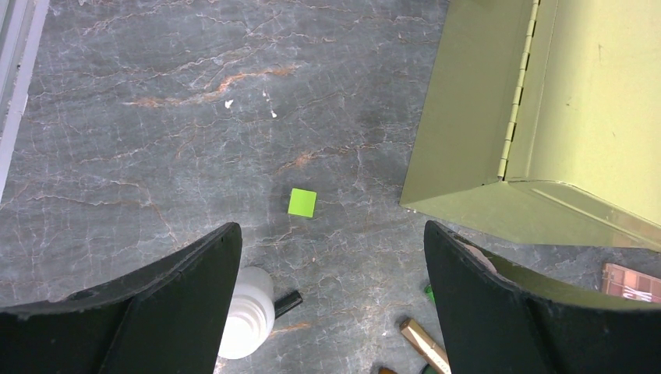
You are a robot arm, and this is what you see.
[request] Were the two exactly the same model, which would appear tinier in this gripper's view, the small green cube at <304, 198> or the white bottle at <251, 315>?
[A] the white bottle [B] the small green cube
[reply] [B] the small green cube
[request] After mirroring the image left-to-right, which would appear higher, the white bottle at <251, 315> or the small green cube at <304, 198>?
[A] the white bottle [B] the small green cube
[reply] [B] the small green cube
